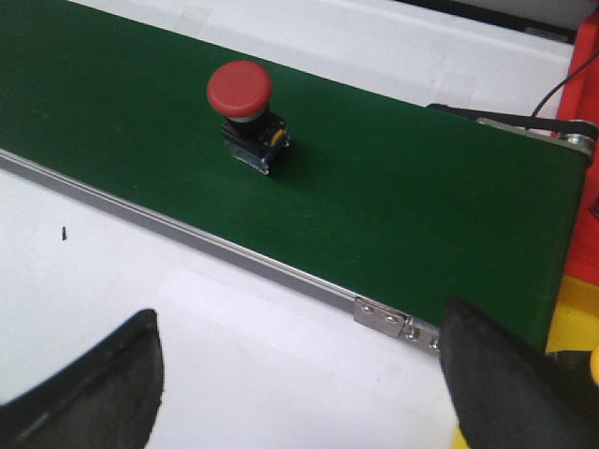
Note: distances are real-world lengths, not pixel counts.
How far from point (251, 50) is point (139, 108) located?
0.497ft

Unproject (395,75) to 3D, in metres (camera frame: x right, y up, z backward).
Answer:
(0.087, 0.131, -0.432)

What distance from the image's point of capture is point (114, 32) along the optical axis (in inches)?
15.53

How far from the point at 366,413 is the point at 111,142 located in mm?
272

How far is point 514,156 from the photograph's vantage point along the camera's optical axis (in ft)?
1.017

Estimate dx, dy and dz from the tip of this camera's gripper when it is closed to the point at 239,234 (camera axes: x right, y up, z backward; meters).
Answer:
(-0.044, 0.019, -0.191)

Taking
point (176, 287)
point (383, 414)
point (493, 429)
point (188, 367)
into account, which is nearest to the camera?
point (493, 429)

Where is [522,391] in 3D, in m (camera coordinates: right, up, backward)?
(0.037, -0.030, -0.078)

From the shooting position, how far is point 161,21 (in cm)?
48.7

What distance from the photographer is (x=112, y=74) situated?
0.375 m

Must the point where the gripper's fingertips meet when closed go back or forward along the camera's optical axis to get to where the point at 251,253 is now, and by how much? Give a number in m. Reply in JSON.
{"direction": "forward", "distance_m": 0.188}

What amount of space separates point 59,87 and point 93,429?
1.194ft

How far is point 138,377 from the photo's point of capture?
3.89 inches

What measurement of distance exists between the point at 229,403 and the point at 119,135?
216 mm

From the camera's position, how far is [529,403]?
7.6 centimetres

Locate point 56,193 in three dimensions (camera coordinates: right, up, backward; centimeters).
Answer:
(-22.3, 2.0, -42.0)

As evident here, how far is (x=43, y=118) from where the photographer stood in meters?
0.363

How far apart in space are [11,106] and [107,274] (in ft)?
0.509

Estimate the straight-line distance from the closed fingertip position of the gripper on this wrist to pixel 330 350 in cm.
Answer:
23.7

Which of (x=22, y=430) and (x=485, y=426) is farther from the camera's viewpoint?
(x=485, y=426)

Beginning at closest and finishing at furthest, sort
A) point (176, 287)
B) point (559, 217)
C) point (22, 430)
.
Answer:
point (22, 430) → point (559, 217) → point (176, 287)

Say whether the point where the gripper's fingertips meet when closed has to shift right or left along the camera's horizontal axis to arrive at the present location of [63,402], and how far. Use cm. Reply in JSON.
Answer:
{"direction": "left", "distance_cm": 3.9}

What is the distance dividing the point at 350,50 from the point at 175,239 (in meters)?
0.247

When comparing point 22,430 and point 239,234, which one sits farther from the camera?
point 239,234

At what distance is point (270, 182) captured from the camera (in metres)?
0.321

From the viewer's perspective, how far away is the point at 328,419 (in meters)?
0.325

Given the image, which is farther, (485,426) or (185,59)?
(185,59)
